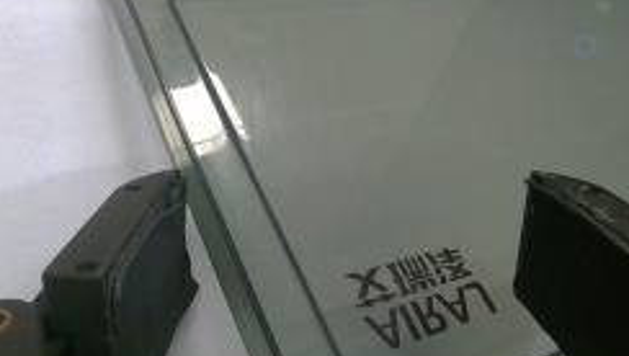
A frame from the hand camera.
Q: distance from the spot at pixel (42, 122) to the lid @ (421, 112), in centimetres?
A: It's about 8.7 centimetres.
Q: In terms of depth, which comes first from the camera: the spot at pixel (586, 166) or the spot at pixel (382, 163)?
A: The spot at pixel (382, 163), I think.
Q: What's the camera's distance to the lid @ (421, 112), in centimetres?
A: Depth: 14.2 centimetres.
Q: Next, the distance between the spot at pixel (552, 215) and the spot at pixel (382, 163). Give it in centimetres.
A: It comes to 4.6 centimetres.
Q: Please report the distance between the lens and the spot at pixel (326, 207). Give it in centimetres.
A: Maybe 11.2 centimetres.
Q: What margin of depth does the spot at pixel (416, 96) have over the spot at pixel (552, 215), in centimetres?
A: About 5.8 centimetres further away.
